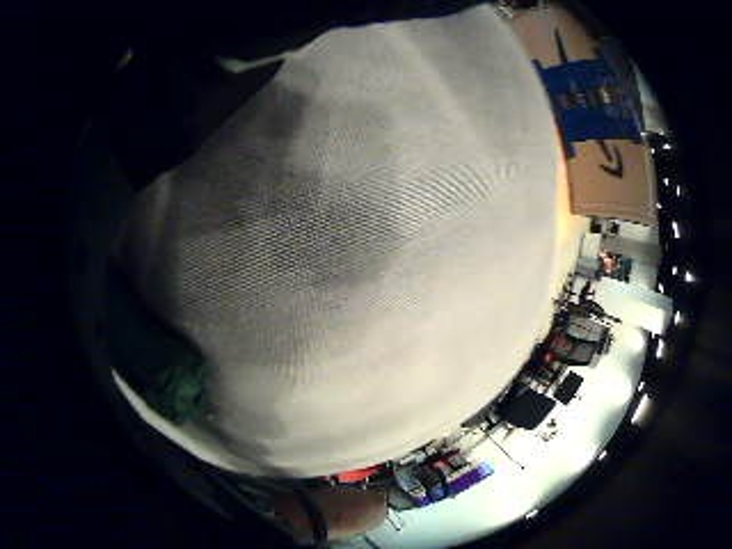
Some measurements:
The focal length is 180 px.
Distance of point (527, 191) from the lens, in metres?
Approximately 0.06 m.
